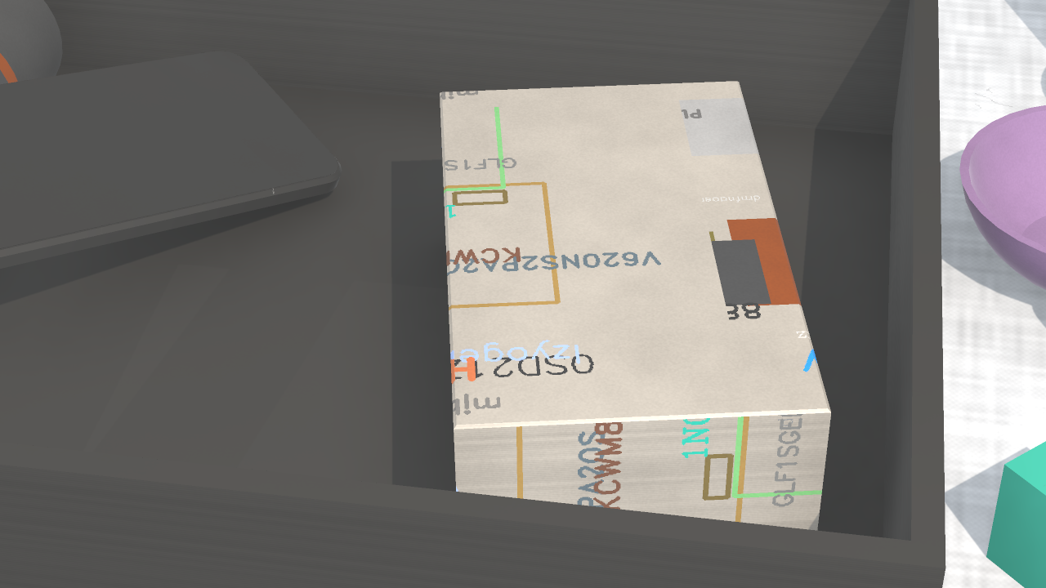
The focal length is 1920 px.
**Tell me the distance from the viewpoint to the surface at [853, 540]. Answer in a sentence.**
It's 43.7 cm away.

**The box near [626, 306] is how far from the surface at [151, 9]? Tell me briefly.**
About 28.1 cm, straight-line.

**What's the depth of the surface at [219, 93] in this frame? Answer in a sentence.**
I'd estimate 67.4 cm.

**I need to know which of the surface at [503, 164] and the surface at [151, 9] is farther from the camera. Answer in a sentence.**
The surface at [151, 9] lies farther out.

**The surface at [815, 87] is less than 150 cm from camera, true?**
Yes.

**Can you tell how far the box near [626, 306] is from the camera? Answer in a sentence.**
I'd say 52.7 cm.

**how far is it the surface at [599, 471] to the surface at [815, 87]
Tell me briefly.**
Approximately 24.6 cm.

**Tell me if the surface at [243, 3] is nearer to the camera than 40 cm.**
No.

